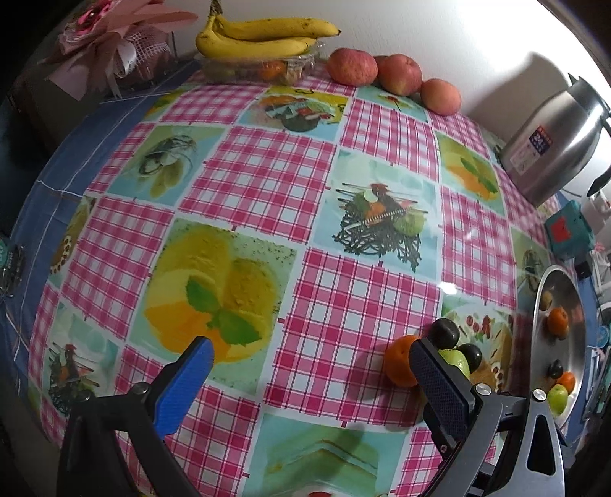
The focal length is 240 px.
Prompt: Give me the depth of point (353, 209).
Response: 7.8 in

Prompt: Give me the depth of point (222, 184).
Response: 7.6 in

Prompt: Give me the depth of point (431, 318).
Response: 6.8 in

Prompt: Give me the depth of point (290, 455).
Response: 5.0 in

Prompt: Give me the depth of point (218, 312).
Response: 6.2 in

